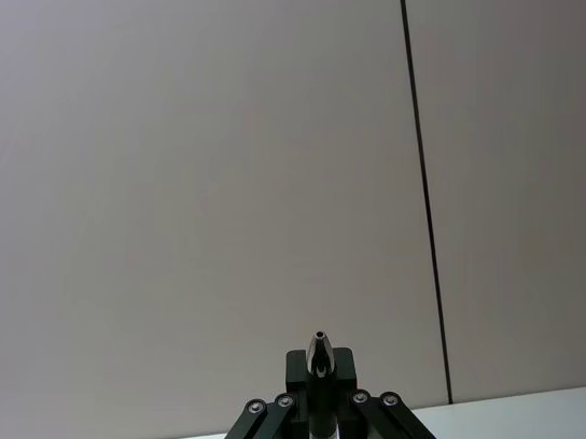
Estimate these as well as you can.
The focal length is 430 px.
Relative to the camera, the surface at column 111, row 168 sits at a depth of 40.9 cm.
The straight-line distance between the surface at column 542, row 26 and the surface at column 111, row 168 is 39.6 cm.
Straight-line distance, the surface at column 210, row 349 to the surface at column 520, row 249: 33.4 cm.
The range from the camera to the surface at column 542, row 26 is 34.0 cm.
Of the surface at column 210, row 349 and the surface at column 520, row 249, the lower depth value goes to the surface at column 520, row 249.
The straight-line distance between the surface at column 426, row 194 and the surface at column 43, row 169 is 36.5 cm.
